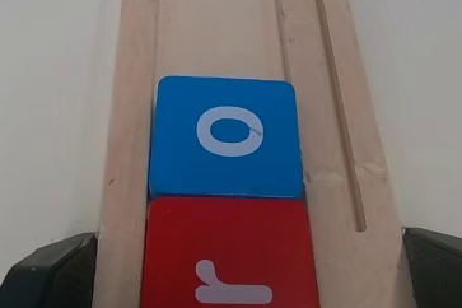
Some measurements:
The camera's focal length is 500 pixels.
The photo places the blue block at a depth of 10.6 cm.
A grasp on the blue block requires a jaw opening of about 3.1 cm.
